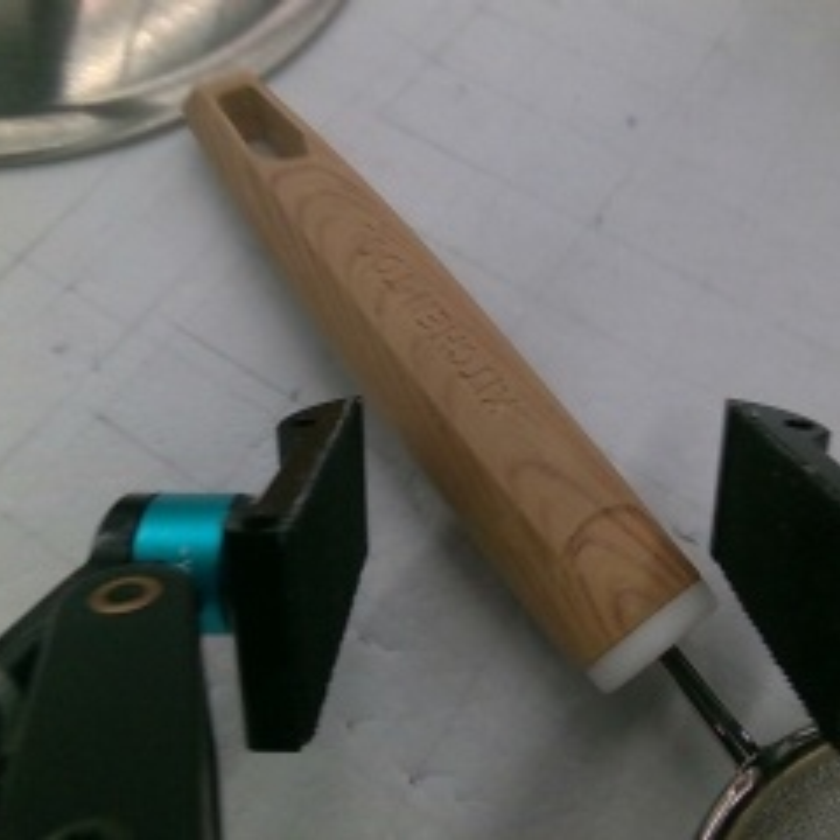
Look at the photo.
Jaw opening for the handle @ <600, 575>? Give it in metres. It's about 0.021 m across.
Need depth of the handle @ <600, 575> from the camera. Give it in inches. Roughly 3.7 in.
